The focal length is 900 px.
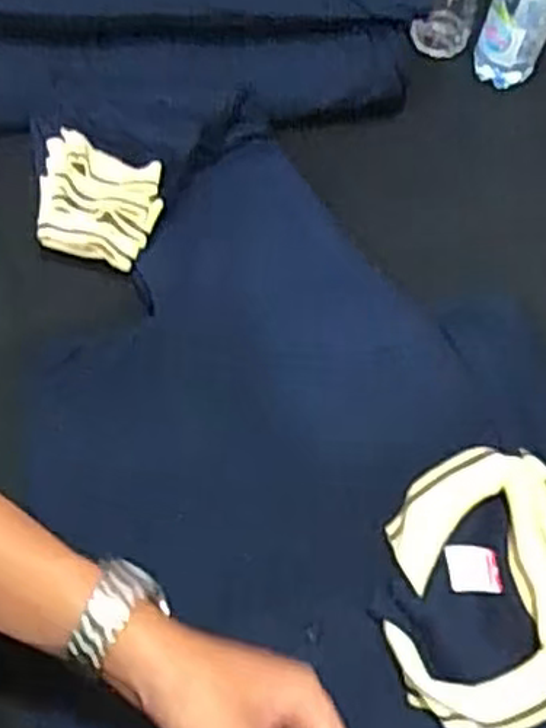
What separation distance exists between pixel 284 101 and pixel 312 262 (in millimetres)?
179

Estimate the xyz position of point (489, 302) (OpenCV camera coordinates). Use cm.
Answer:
(23.8, -6.9, 99.0)

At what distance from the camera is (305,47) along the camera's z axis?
88.6 cm

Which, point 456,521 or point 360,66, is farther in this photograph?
point 360,66

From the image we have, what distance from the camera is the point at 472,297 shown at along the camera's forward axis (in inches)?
38.96

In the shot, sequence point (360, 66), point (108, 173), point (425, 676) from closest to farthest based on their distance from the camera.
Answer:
point (425, 676) → point (108, 173) → point (360, 66)

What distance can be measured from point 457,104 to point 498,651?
60.7 centimetres

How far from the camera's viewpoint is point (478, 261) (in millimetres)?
992

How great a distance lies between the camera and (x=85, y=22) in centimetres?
84.8

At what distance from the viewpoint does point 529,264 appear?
0.982m

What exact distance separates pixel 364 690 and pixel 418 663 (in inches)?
1.74

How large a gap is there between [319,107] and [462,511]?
18.30 inches

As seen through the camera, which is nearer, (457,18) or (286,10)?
(286,10)

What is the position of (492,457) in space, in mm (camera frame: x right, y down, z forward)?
(168, 71, 692)

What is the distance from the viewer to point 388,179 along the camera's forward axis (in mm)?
965

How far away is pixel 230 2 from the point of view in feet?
2.812

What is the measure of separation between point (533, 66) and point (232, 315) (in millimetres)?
438

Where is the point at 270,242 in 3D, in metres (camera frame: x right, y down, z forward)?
(-0.003, -0.118, 0.868)

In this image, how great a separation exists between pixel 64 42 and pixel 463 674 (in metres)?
0.659

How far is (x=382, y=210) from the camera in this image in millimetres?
960

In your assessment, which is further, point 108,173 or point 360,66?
point 360,66

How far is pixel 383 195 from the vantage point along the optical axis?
0.963 metres

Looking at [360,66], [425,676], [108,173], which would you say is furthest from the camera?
[360,66]
